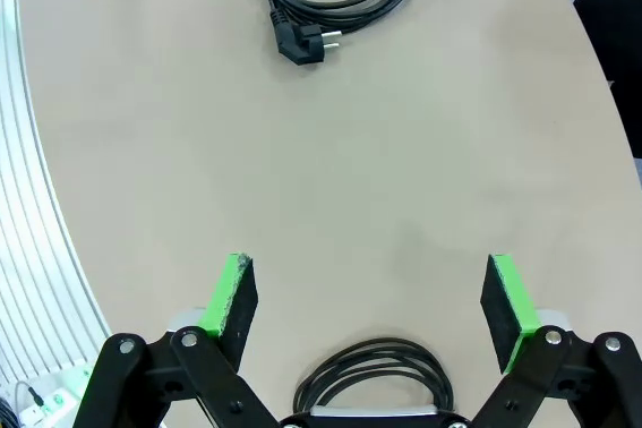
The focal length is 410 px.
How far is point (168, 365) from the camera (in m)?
0.087
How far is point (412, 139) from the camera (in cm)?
37.6
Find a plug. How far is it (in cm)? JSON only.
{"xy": [300, 43], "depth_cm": 34.0}
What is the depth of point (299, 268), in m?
0.359
